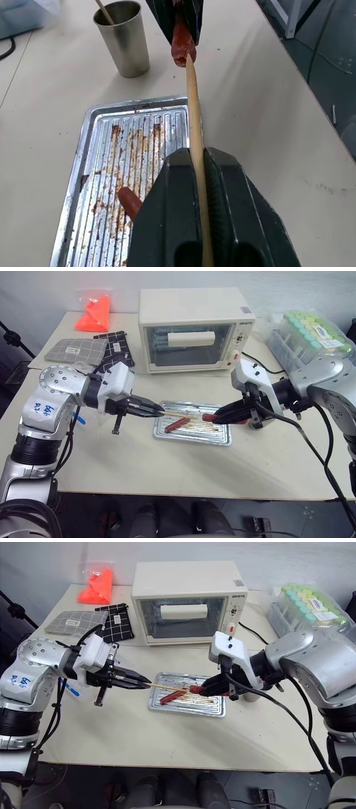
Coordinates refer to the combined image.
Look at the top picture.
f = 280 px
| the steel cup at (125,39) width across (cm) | 5.0 |
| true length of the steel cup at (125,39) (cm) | 9.7 |
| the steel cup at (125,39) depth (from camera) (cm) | 34.2 |
